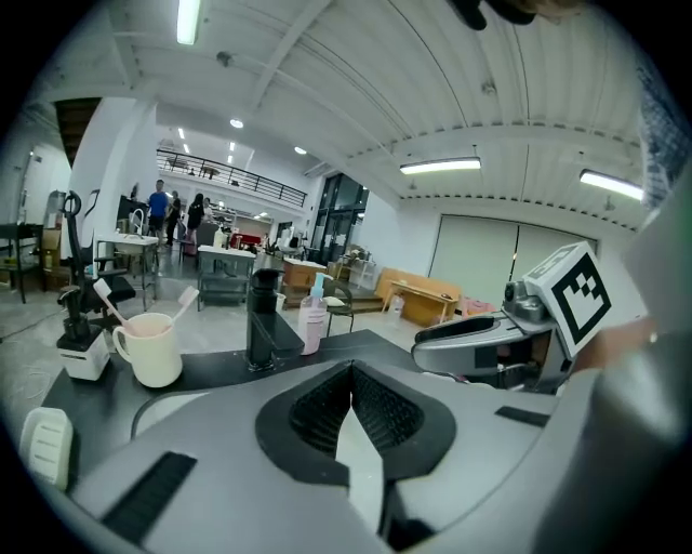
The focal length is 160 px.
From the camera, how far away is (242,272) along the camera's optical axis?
2.255 meters

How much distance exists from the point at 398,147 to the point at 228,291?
3293 mm

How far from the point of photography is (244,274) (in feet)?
7.374

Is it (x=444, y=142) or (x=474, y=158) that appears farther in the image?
(x=444, y=142)

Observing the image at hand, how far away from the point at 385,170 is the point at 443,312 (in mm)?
2966

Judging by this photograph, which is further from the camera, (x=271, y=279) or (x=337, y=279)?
(x=337, y=279)

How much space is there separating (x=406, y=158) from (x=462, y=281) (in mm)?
2653

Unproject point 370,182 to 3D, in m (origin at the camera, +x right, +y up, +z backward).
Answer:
(0.460, 2.170, -3.245)

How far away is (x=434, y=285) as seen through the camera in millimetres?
3308

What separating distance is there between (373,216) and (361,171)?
1.812m

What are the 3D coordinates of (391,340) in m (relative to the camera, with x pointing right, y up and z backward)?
(0.630, -0.875, -2.296)

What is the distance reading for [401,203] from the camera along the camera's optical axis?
13.396 feet

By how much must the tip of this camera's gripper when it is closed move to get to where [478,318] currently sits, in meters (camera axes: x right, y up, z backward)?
(0.146, 0.009, -0.053)

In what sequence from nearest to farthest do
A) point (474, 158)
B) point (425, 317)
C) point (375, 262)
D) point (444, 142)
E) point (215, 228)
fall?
1. point (474, 158)
2. point (444, 142)
3. point (215, 228)
4. point (425, 317)
5. point (375, 262)

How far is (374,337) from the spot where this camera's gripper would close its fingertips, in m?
0.463

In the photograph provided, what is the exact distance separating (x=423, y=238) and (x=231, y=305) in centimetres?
407.1

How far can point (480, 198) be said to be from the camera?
2.692 metres

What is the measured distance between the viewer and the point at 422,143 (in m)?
1.790

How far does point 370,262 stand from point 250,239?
3386mm

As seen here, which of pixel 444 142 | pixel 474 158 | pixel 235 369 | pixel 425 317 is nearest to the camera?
pixel 235 369

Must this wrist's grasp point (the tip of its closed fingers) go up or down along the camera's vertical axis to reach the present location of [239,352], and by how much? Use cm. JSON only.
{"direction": "down", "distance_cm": 9.8}

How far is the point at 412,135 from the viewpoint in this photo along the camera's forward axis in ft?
5.739

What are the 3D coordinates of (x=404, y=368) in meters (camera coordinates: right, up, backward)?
(0.147, -0.231, -0.391)

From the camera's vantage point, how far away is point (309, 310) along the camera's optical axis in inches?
13.49

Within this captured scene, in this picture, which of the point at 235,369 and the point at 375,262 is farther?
the point at 375,262

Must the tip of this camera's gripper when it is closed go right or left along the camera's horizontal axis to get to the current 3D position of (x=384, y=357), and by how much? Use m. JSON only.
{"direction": "right", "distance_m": 0.090}

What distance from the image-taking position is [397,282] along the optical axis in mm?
3390
